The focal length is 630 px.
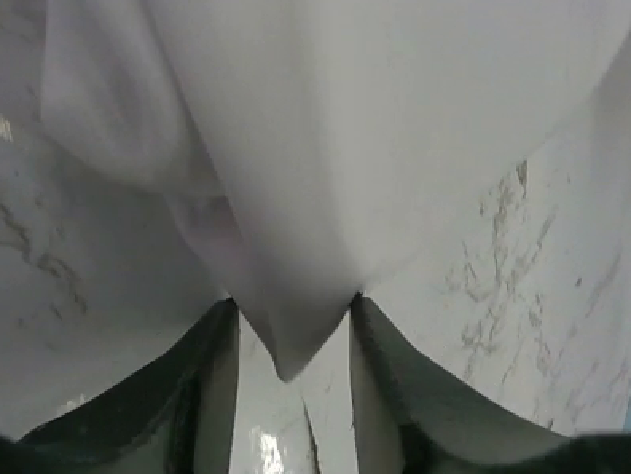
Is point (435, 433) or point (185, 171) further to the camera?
point (185, 171)

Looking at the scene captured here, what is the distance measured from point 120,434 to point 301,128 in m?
0.07

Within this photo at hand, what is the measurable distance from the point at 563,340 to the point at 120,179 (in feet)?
0.83

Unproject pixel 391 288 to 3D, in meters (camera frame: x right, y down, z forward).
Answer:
(0.024, 0.016, 0.198)

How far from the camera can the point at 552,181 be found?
252 millimetres

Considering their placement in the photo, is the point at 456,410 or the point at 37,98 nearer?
the point at 456,410

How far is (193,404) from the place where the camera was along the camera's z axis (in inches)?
4.21

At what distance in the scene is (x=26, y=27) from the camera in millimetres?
105

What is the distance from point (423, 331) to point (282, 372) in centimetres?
8.0

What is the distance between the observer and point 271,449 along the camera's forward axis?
7.12 inches

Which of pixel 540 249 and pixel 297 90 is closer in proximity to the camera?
pixel 297 90

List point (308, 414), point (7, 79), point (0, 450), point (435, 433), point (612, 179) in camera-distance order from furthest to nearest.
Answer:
point (612, 179), point (308, 414), point (7, 79), point (435, 433), point (0, 450)

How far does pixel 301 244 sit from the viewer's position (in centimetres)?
13.1

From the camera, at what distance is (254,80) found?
0.365ft

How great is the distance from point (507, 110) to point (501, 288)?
0.10 m

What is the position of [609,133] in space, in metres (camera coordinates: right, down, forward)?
(0.129, -0.046, 0.277)

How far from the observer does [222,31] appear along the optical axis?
0.10 m

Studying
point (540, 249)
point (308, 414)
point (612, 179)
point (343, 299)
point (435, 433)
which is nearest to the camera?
point (435, 433)

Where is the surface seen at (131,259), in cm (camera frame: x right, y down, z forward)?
(-3.9, 0.5, 13.2)

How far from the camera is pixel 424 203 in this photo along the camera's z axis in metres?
0.16

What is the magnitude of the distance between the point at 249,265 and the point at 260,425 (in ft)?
0.21

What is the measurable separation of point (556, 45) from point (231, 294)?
0.11 m

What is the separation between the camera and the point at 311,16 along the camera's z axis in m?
0.12
